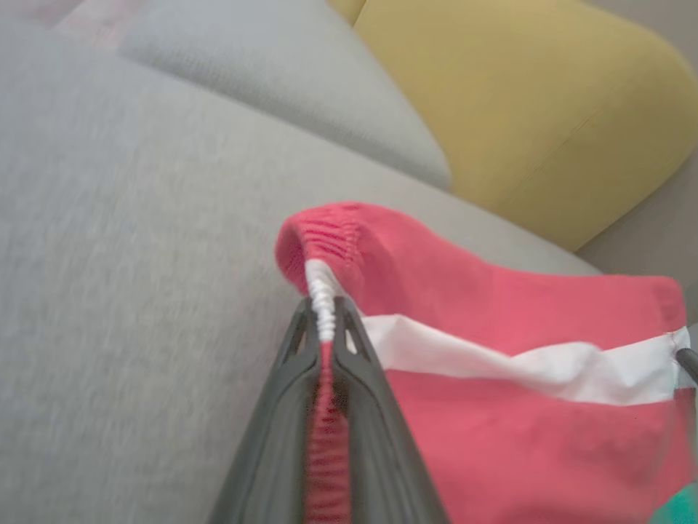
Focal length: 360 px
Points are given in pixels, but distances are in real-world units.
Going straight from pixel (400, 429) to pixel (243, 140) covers 23 cm.
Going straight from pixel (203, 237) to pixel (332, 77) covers 49 cm.
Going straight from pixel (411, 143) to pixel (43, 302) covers 58 cm.
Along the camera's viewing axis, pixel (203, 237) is 16 cm out.
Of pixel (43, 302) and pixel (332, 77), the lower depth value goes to pixel (43, 302).
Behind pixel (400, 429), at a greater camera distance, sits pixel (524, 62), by 60 cm.
